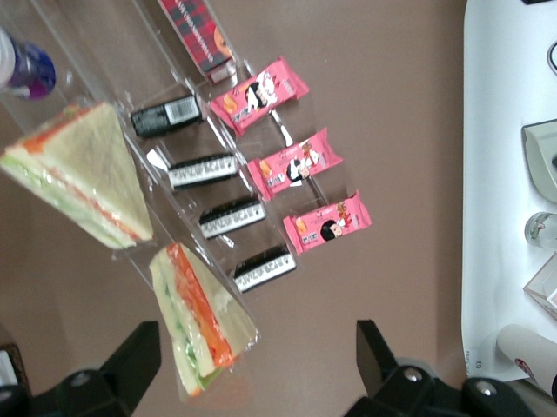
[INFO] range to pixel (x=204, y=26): 0.364 meters
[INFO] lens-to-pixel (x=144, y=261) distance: 0.510 meters
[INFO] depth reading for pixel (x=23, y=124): 0.454 meters
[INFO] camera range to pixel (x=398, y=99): 0.523 meters
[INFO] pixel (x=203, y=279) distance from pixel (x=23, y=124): 0.351 meters
